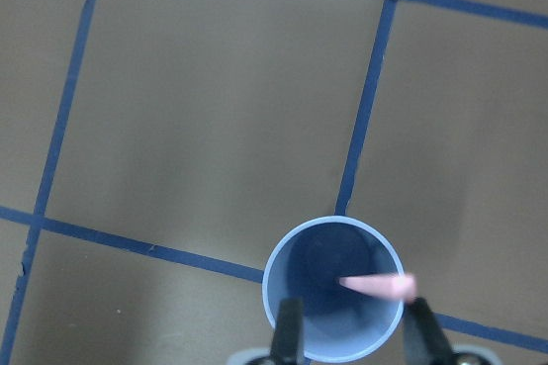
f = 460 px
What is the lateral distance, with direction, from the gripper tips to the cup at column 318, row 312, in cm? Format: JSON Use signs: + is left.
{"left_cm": 1.3}
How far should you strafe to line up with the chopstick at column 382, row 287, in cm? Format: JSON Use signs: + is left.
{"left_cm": -2.9}
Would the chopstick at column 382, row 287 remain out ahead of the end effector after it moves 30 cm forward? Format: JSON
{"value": false}
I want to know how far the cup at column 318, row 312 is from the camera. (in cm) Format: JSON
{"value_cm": 31.5}
